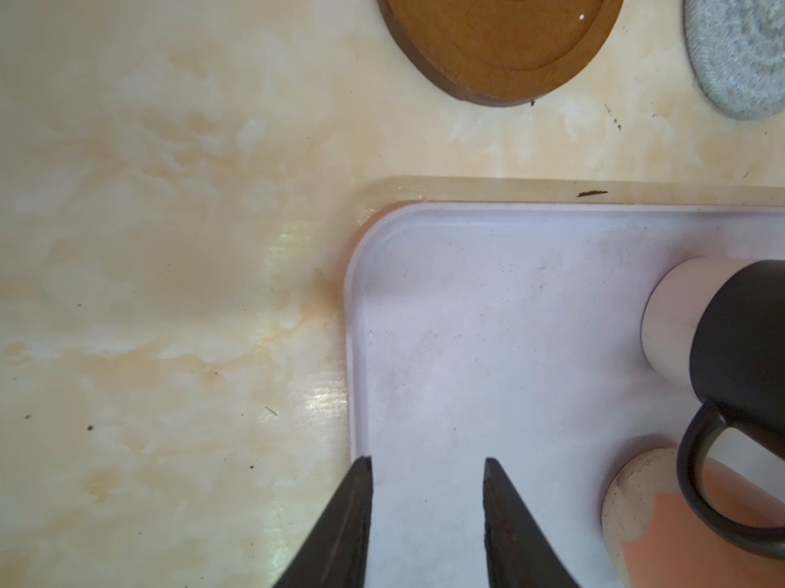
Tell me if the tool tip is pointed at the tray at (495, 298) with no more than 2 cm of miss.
No
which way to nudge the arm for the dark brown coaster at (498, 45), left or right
Right
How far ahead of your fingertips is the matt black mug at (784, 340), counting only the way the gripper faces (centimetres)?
4.1 cm
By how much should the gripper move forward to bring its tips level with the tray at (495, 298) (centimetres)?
8.0 cm
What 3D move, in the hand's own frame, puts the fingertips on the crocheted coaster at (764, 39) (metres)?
0.170 m right, 0.115 m up, 0.136 m forward
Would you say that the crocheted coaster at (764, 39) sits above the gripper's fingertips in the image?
Yes
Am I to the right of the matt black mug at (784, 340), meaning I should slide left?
No
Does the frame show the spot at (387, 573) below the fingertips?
Yes
